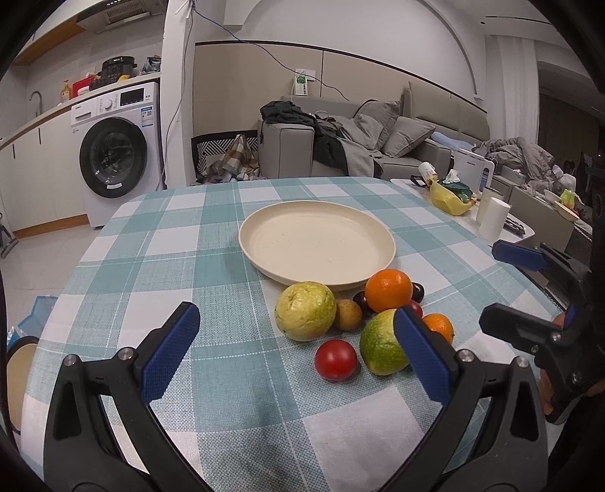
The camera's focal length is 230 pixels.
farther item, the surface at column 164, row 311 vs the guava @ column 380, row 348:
surface at column 164, row 311
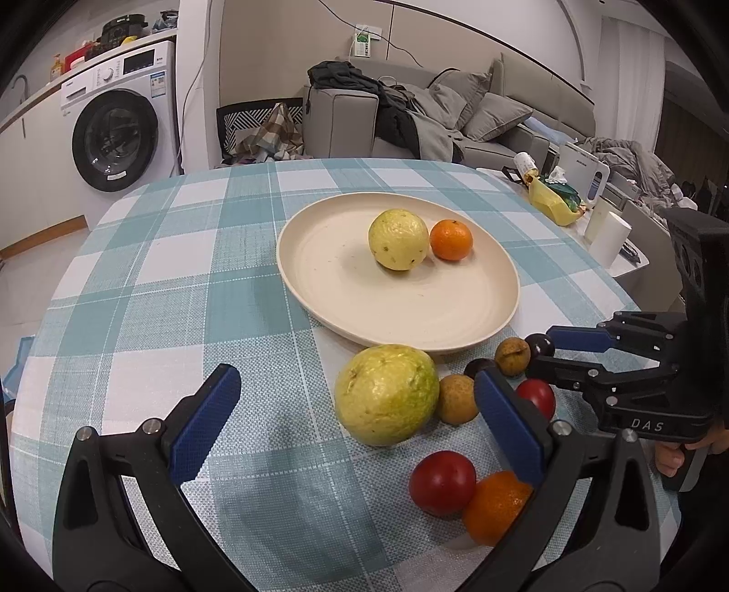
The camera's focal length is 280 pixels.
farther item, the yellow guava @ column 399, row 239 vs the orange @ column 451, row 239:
orange
